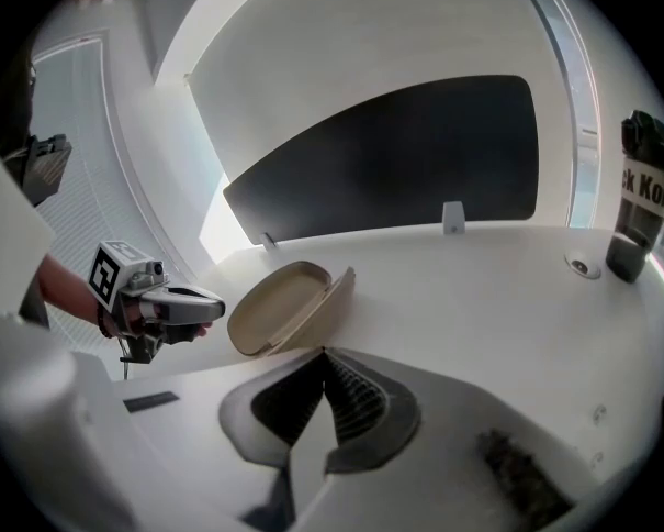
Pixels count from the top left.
What's the camera depth reading for the surface at (262, 308), in millimetres? Just the number.
230
What's the z-distance of the surface at (304, 412) from the camera, in millimetres? Just the number.
79
Can you measure the surface at (296, 318) to the surface at (326, 174), in millimetres? Just the number.
276
Which object has the greater depth, the surface at (239, 307) or the surface at (450, 341)?
surface at (239, 307)
Quick one: depth of the surface at (326, 174), in millimetres? Just the number.
310
Depth reading at the surface at (296, 318), in millimetres? Just the number.
217
